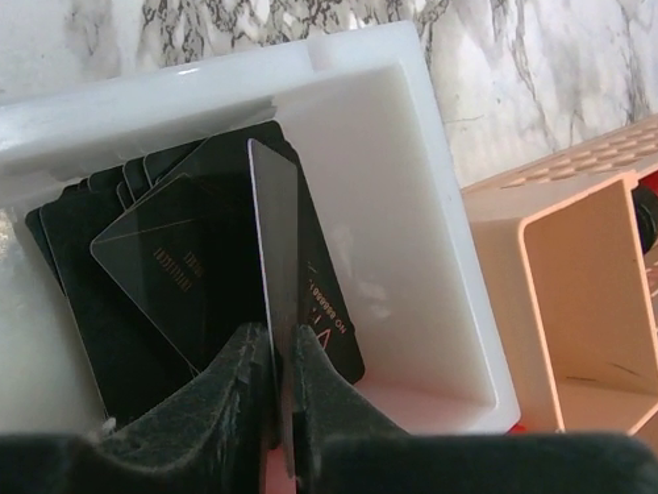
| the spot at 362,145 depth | 168 mm |
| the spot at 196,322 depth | 161 mm |
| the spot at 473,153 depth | 287 mm |
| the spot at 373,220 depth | 177 mm |
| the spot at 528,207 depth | 178 mm |
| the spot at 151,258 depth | 154 mm |
